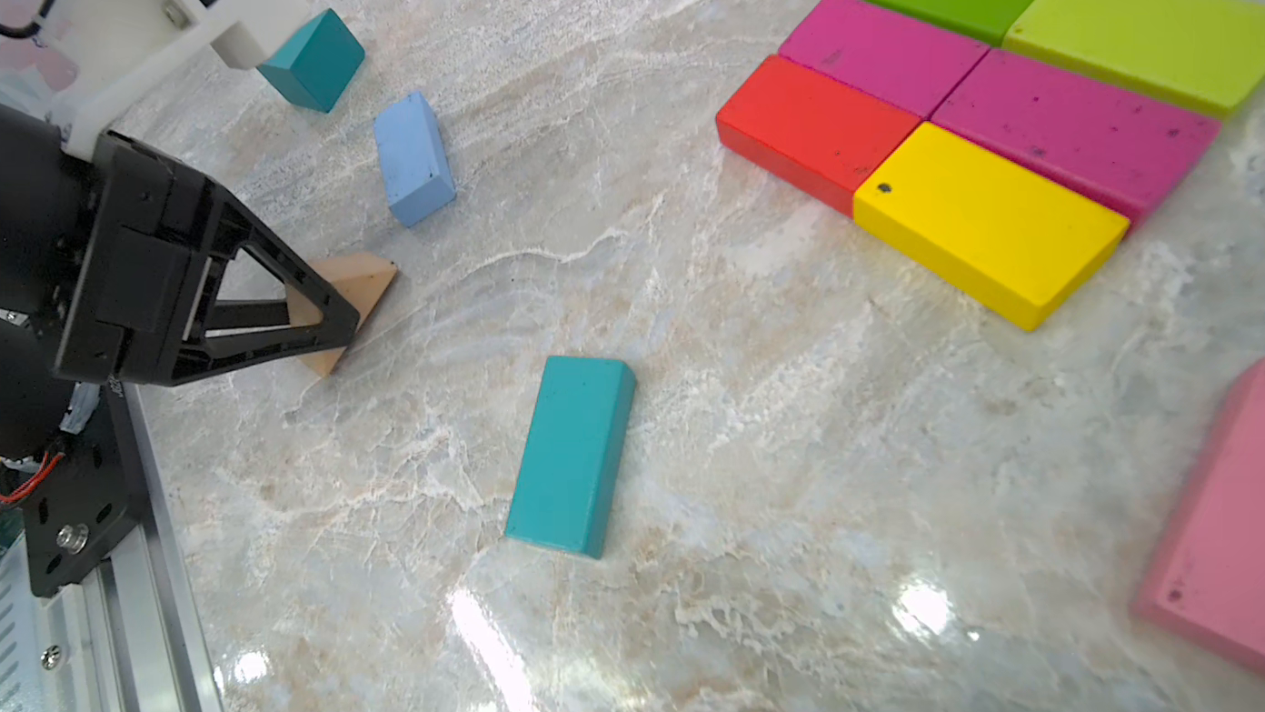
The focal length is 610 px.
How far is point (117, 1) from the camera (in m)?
0.184
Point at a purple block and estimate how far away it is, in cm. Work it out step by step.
Pixel: (1099, 137)
Edge pixels: (1047, 176), (1098, 81)
Apparent span = √((1098 − 1047)² + (176 − 81)²) = 108 px
Actual span ≈ 3.0 cm
Distance = focal length × actual span ÷ apparent span = 610 × 3.0 ÷ 108 = 16.9 cm
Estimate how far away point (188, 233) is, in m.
0.198
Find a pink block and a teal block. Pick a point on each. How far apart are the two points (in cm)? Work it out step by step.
Pink block: at (869, 46), depth ≈ 20.4 cm
Teal block: at (566, 482), depth ≈ 19.4 cm
Offset across the image ≈ 16.9 cm
Depth offset = 20.4 − 19.4 = 1.0 cm
Total distance = √(offset across the image² + depth offset²) = √(16.9² + 1.0²) = 16.9 cm
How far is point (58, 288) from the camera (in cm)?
19.4
